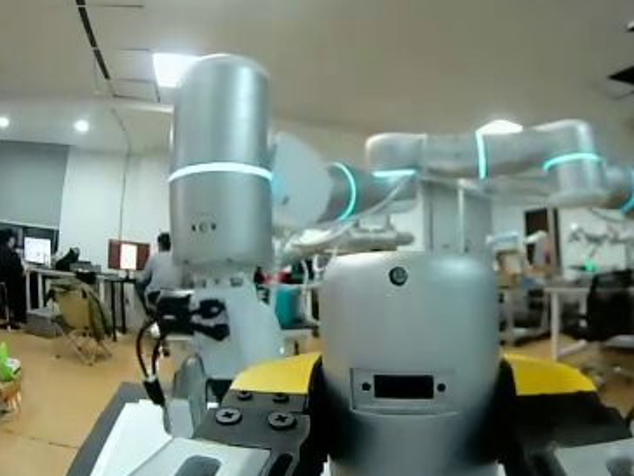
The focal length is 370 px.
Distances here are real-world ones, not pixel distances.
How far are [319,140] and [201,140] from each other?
4.296 meters

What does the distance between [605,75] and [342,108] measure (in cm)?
263.8

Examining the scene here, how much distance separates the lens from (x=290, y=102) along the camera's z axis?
361.4 cm

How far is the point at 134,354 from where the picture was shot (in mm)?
3440

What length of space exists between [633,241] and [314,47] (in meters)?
3.180

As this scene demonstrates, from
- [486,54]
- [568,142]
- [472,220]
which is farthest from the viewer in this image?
[472,220]

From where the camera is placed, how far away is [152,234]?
4560mm

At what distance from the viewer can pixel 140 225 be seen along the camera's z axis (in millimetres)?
4523

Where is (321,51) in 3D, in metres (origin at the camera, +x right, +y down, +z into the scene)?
(-0.030, -1.445, 2.650)

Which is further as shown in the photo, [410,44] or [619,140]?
[619,140]

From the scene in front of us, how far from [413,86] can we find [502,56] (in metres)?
0.900

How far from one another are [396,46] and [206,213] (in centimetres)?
266.5

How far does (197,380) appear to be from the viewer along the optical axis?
282 mm

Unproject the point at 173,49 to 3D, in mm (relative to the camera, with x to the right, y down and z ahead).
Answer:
(-1291, -1462, 2622)

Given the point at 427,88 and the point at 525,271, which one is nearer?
the point at 427,88

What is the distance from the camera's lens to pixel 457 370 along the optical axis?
0.252ft

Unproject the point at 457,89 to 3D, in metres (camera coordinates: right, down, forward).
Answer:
(1.244, -1.367, 3.013)

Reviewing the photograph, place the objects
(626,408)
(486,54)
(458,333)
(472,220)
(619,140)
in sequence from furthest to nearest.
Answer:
(472,220)
(619,140)
(486,54)
(626,408)
(458,333)

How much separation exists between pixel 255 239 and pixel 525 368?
0.248 m

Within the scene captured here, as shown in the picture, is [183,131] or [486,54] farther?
[486,54]

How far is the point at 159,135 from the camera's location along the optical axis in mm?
4227

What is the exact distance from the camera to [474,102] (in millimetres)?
3196

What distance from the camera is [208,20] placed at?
2252mm
